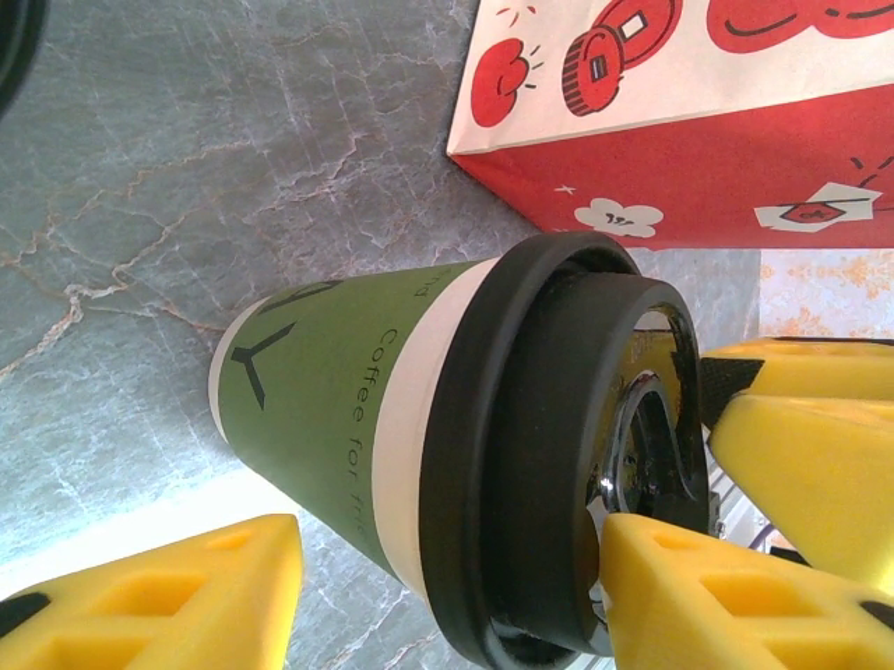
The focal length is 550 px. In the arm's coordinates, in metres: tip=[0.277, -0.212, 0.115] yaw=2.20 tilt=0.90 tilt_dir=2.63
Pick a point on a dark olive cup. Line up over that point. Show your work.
Dark olive cup: at (335, 405)
Going straight down, the gripper lands at: (447, 539)
Error right in the image ≈ -0.006 m
Error up in the image ≈ 0.021 m
Image right, in the arm's axes = (cos(yaw), sin(yaw)) = (cos(2.20), sin(2.20)) = (-0.589, 0.808)
Image up, in the arm's axes = (-sin(yaw), cos(yaw)) = (-0.808, -0.589)
Move = error right × image right + error up × image up = -0.006 × (-0.589, 0.808) + 0.021 × (-0.808, -0.589) = (-0.013, -0.017) m
Goal = tip + move = (0.277, -0.212) + (-0.013, -0.017) = (0.264, -0.229) m
Length of the move = √((-0.013)² + (-0.017)²) = 0.021 m
Already lined up (within 0.02 m)? 0.021 ≥ 0.02, so no
